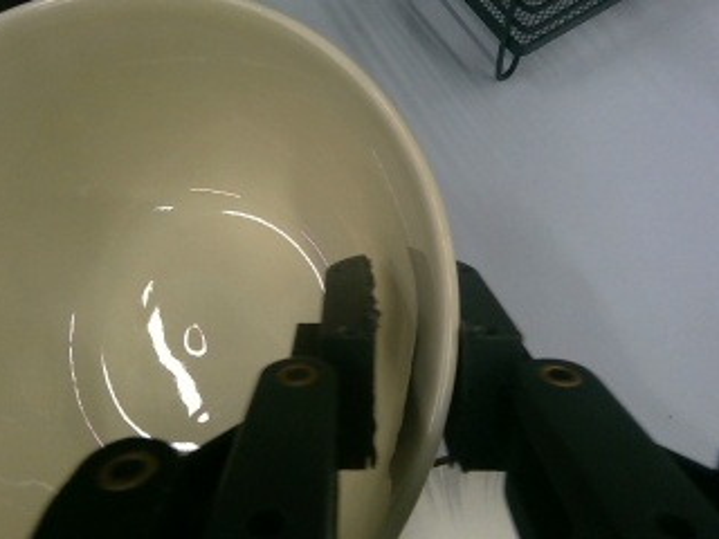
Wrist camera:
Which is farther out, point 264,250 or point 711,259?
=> point 711,259
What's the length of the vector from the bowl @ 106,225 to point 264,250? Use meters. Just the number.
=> 0.055
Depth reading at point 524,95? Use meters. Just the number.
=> 0.228
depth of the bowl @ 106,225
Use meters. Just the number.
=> 0.168
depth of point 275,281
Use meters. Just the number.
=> 0.171
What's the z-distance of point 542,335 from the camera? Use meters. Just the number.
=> 0.195
